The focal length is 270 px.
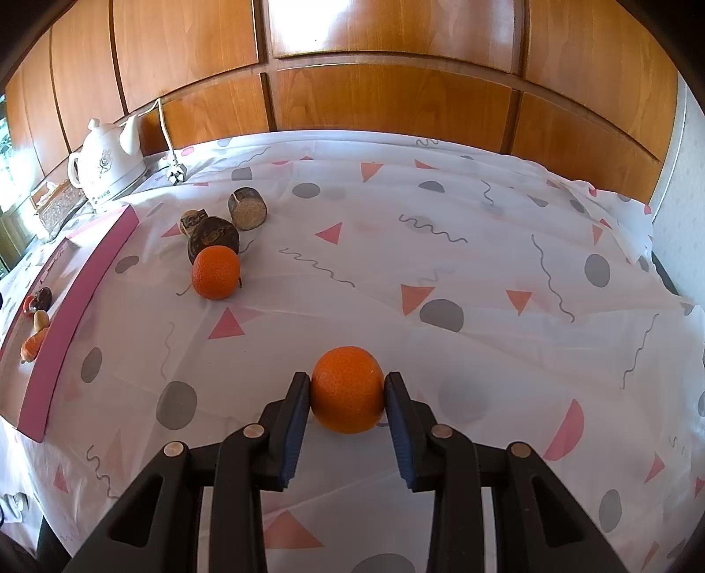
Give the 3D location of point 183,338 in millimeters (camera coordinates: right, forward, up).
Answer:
(-112, 162, -21)

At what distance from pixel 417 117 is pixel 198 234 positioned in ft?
1.14

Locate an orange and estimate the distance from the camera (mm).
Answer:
[348, 390], 106 mm

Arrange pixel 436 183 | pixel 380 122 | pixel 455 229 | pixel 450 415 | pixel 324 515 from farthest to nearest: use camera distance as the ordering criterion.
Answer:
pixel 380 122 → pixel 436 183 → pixel 455 229 → pixel 450 415 → pixel 324 515

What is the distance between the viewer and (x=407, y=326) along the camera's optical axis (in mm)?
166

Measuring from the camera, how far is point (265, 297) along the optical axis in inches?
7.29

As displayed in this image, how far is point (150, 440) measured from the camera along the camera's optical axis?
11.4 cm

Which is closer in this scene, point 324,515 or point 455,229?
point 324,515

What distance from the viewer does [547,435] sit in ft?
0.35

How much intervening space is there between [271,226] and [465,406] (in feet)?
0.72

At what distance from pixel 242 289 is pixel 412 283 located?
125 millimetres

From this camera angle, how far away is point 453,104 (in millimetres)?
294

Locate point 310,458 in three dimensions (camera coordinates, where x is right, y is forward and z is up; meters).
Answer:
(-0.018, 0.117, -0.074)

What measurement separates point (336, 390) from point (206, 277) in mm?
121

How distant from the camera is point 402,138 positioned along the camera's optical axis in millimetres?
344

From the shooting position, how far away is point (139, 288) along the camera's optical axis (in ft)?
0.63

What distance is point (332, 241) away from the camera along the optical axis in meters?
0.22

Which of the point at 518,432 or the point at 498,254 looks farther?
the point at 498,254
